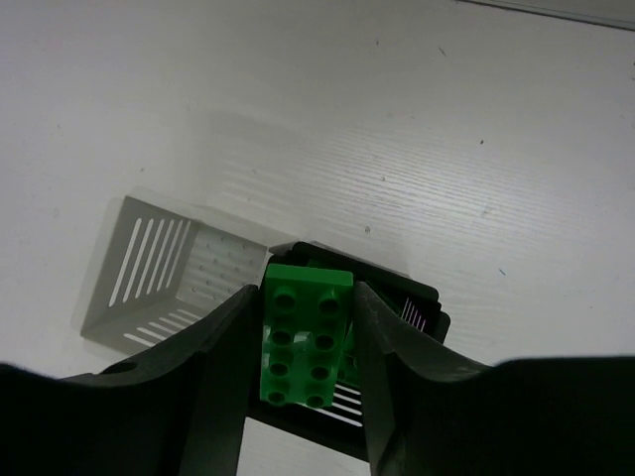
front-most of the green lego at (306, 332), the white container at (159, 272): The green lego.
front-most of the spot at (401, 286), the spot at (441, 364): The spot at (441, 364).
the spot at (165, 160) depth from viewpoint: 11 inches.
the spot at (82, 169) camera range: 12 inches.
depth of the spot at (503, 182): 11 inches.
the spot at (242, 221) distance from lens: 11 inches.
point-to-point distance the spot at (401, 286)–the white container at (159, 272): 6 inches.
